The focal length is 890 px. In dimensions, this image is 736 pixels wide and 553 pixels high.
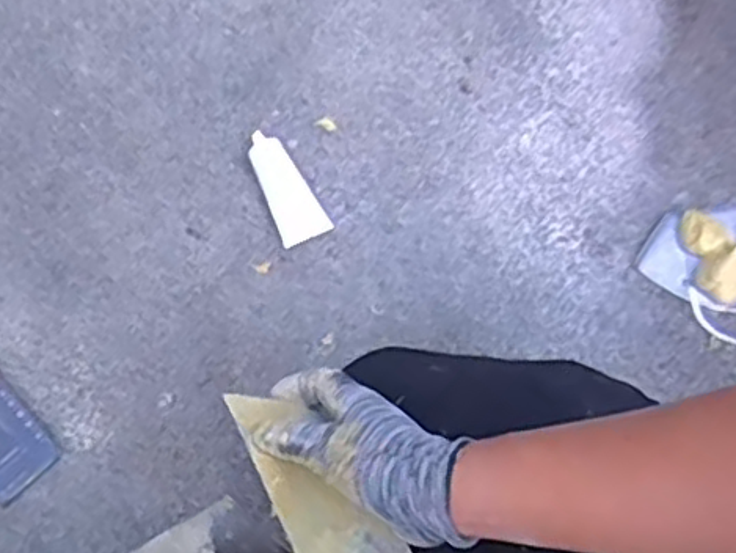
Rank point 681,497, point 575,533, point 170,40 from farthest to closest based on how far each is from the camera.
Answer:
point 170,40
point 575,533
point 681,497

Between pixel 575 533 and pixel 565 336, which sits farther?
pixel 565 336

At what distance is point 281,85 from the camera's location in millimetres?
1000

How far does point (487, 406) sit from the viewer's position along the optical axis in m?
0.635

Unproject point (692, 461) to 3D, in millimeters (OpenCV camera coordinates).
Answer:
(143, 81, 416)

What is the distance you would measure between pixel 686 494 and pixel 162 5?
2.738 ft

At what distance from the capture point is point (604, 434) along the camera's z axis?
0.445m

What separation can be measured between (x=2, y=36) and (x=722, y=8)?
2.805ft

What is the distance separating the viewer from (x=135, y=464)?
0.814m

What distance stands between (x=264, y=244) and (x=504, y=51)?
372 mm

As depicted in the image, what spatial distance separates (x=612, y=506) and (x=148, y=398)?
511 mm

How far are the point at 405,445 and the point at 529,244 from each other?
465 millimetres

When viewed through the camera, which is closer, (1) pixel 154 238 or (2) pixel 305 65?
(1) pixel 154 238

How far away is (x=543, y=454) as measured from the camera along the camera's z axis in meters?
0.463

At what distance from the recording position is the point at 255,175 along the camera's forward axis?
3.062 feet

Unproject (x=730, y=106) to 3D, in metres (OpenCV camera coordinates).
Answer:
(0.402, -0.192, 1.038)

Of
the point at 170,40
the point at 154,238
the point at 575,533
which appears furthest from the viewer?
the point at 170,40

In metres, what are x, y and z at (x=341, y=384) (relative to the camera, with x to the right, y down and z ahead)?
(-0.019, 0.070, 0.587)

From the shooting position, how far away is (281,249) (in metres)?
0.908

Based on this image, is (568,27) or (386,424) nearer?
(386,424)

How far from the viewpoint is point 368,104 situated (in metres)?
0.995

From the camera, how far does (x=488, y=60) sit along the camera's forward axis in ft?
3.394

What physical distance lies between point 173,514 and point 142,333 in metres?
0.177
